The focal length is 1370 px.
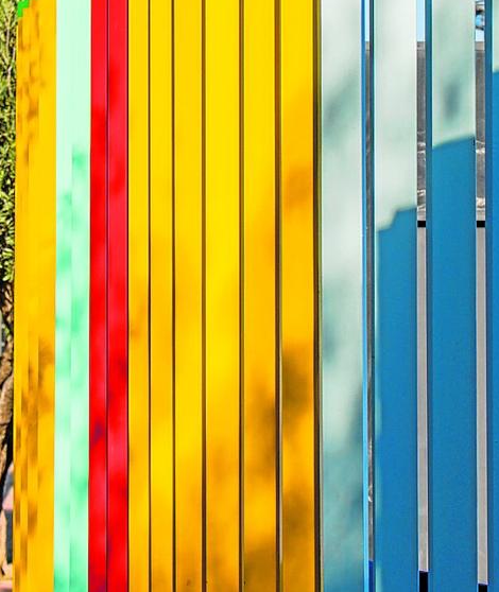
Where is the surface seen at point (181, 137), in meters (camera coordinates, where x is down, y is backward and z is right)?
(-0.44, -3.78, -0.19)

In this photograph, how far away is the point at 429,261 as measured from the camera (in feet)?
9.00

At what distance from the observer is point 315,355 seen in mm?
3222

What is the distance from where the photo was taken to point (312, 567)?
10.2 ft

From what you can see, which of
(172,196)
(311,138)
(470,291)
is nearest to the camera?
(470,291)

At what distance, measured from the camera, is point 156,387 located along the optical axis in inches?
153

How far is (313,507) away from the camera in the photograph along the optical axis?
3134mm

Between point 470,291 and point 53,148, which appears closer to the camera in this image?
point 470,291

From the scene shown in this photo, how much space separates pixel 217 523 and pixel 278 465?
217mm

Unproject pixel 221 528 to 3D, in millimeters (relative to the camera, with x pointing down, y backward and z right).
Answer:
(594, -3484, -71)

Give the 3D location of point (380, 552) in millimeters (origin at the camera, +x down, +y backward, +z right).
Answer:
(527, -2820, 270)

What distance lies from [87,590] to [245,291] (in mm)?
1620

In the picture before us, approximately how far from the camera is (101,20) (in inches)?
180

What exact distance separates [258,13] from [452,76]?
0.80 m

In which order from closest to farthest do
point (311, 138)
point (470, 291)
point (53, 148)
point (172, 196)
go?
point (470, 291) < point (311, 138) < point (172, 196) < point (53, 148)

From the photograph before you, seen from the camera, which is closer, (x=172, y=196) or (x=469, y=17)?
(x=469, y=17)

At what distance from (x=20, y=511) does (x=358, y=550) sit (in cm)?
345

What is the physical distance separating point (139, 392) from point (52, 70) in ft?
5.47

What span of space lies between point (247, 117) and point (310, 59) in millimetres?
252

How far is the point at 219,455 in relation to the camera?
351cm

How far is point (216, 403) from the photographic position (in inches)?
138

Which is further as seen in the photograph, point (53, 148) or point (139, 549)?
point (53, 148)

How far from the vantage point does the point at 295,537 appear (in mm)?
3146
